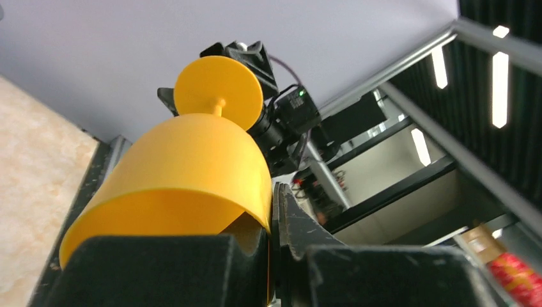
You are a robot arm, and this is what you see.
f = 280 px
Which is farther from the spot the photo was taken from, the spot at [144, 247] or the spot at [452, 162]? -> The spot at [452, 162]
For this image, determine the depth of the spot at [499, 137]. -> 2.87 m
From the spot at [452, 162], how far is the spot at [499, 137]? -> 0.93 m
